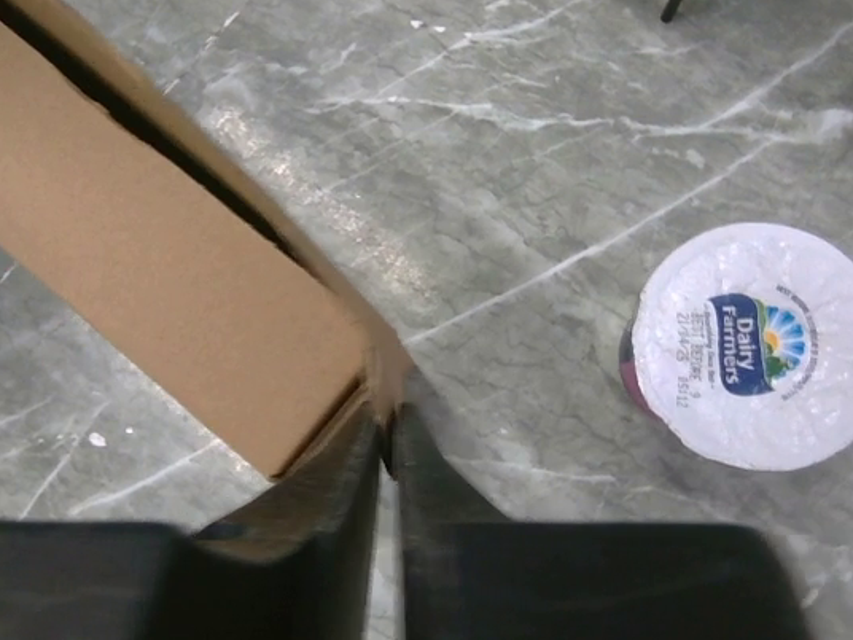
Straight-line distance from the fingertips of the gripper to the box @ column 21, row 113: greater than 10 centimetres? Return JSON. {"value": true}
Left or right: which lateral move takes the gripper toward the yogurt cup? Return JSON. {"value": "right"}
Is 7 centimetres forward too short, in the sense that the gripper's fingertips would stop short of the yogurt cup? Return JSON. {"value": false}
